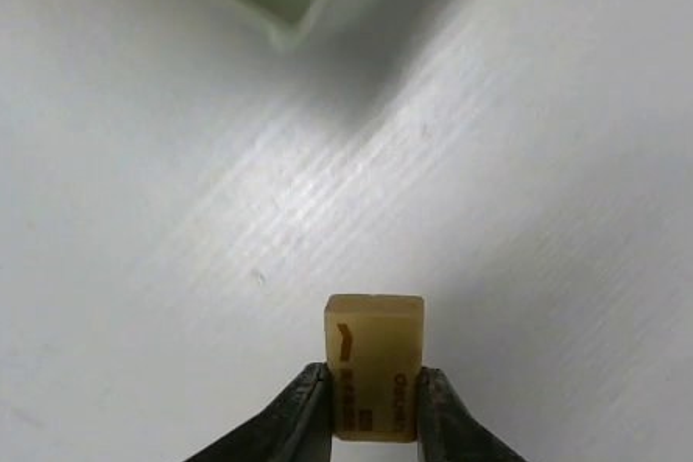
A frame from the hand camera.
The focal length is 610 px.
the tan eraser max extent: 3.6 centimetres
